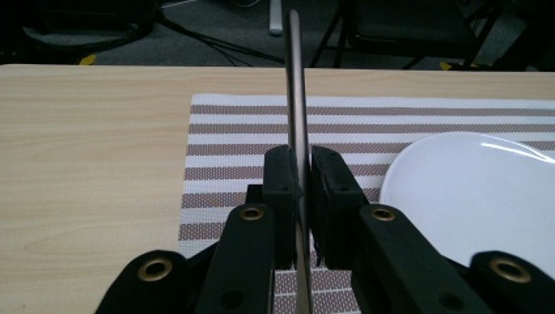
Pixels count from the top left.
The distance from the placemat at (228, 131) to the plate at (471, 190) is 19.8 centimetres.
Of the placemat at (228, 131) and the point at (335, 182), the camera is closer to the point at (335, 182).
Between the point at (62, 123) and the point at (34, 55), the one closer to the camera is the point at (62, 123).
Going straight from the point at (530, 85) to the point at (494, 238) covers 24.2 centimetres.
